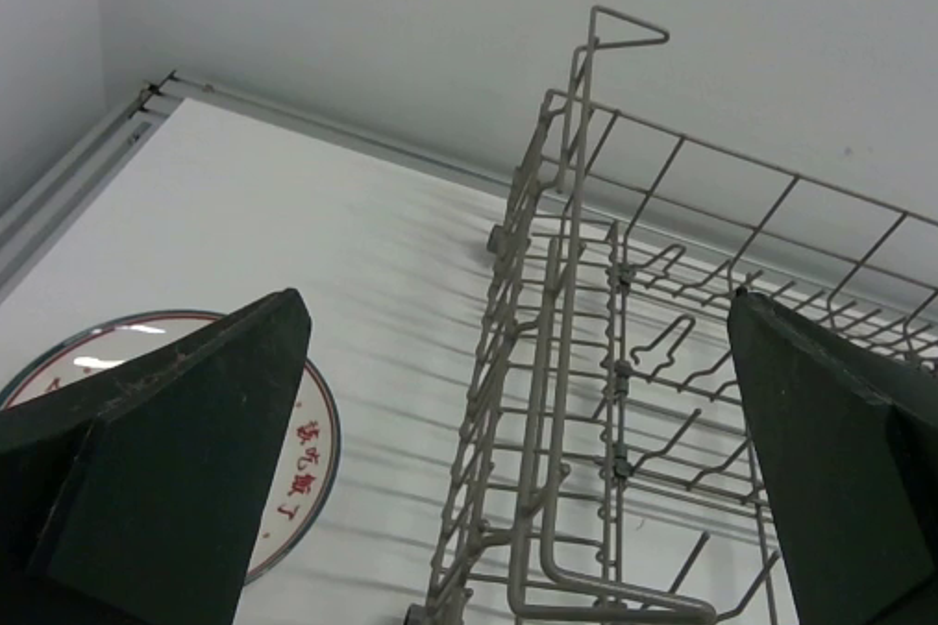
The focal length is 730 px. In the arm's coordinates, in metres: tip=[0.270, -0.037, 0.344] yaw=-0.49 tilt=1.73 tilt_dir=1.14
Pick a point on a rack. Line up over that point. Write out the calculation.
Rack: pixel (604, 428)
Spot straight below the gripper: below the image
Gap right in the image ≈ 0.168 m
Gap up in the image ≈ 0.216 m
Image right, in the arm's axes = (cos(yaw), sin(yaw)) = (cos(-0.49), sin(-0.49)) = (0.882, -0.471)
Image up, in the arm's axes = (-sin(yaw), cos(yaw)) = (0.471, 0.882)
Move = gap right × image right + gap up × image up = 0.168 × (0.882, -0.471) + 0.216 × (0.471, 0.882) = (0.250, 0.111) m
Target = tip + move = (0.270, -0.037) + (0.250, 0.111) = (0.520, 0.074) m
Distance to move = √(0.250² + 0.111²) = 0.274 m
Lined up already (within 0.02 m)? 0.274 ≥ 0.02, so no
